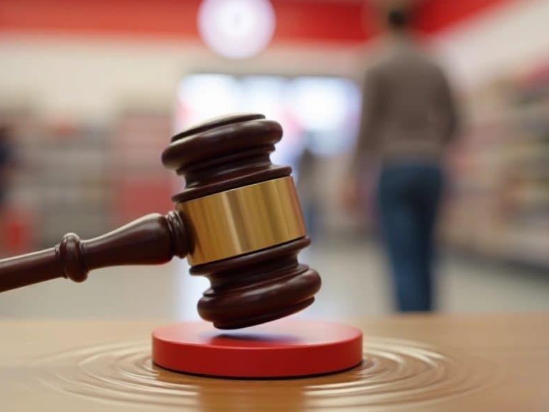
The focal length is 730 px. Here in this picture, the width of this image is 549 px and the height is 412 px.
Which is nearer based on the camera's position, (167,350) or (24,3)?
(167,350)

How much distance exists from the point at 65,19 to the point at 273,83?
3.06 meters

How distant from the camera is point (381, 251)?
9154mm

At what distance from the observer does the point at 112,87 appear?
9.96 meters

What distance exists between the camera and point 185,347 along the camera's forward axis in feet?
1.95

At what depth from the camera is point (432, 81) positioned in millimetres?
3357

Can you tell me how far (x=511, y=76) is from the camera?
7730 millimetres

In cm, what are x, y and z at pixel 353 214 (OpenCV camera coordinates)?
(119, 13, 1112)

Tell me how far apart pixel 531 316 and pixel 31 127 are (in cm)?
946

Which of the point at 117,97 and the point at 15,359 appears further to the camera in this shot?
the point at 117,97

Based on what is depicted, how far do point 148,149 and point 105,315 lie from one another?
5.76 meters

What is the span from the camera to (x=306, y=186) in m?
9.95

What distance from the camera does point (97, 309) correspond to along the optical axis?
185 inches

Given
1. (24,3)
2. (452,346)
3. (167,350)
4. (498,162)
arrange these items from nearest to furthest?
(167,350), (452,346), (498,162), (24,3)

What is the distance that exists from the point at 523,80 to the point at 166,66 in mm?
4900

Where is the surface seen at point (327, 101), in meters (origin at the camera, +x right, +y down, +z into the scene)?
(0.80, -1.59, 11.06)

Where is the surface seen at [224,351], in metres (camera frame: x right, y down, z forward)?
(-0.04, 0.12, 0.58)

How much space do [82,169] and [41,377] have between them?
31.5 ft

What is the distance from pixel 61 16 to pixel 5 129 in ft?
5.96

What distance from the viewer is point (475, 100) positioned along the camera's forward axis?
27.8 feet

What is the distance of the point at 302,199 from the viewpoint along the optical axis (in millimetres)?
10038

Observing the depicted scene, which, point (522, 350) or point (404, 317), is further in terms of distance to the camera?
point (404, 317)

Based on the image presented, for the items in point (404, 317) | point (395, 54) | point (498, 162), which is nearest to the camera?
point (404, 317)
